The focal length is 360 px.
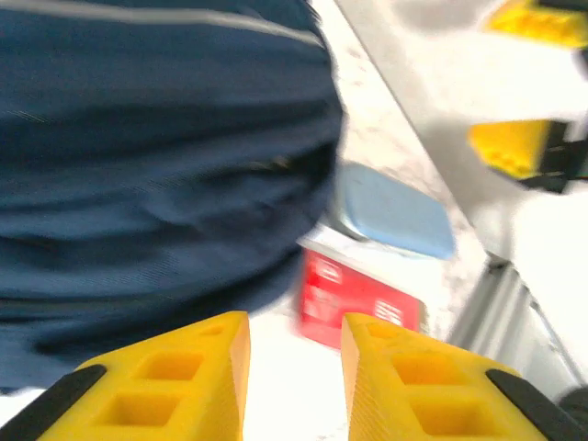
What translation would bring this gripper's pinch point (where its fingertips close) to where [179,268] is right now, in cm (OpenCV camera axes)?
(-5.0, -0.8, 6.1)

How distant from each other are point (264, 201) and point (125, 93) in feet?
0.261

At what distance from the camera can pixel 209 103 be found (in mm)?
156

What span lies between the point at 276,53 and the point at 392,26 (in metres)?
0.437

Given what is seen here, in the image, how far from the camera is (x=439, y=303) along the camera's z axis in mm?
412

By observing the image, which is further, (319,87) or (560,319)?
(560,319)

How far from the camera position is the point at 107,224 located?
13.9 centimetres

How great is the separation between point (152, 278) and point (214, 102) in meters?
0.081

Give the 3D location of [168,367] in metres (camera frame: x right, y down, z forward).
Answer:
(-0.025, 0.030, 0.073)

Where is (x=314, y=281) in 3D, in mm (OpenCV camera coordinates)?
(19, 53, 306)

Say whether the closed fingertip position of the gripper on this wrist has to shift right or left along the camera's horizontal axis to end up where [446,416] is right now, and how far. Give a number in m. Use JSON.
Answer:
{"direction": "right", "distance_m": 0.025}

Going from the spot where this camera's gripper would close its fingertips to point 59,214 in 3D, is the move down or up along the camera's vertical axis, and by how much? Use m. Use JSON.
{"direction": "up", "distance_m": 0.031}

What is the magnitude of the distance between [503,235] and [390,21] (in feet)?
1.217

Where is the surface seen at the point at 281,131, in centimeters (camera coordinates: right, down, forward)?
(-0.6, -4.5, 18.5)

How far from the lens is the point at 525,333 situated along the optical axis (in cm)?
50.3

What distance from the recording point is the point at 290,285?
0.229 metres

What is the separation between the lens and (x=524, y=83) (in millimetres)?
462

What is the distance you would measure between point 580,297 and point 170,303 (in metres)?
0.603

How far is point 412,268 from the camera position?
405 millimetres

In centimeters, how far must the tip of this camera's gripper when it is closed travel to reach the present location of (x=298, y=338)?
20.0

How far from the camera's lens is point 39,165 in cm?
12.3

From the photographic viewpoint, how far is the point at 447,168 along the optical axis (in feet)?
1.865

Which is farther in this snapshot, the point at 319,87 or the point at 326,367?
the point at 326,367

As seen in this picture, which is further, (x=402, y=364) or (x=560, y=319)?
(x=560, y=319)

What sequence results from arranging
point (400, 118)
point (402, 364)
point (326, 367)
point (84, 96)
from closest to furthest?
point (402, 364)
point (84, 96)
point (326, 367)
point (400, 118)

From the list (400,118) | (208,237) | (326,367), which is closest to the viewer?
(208,237)

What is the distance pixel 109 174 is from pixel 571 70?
0.525 metres
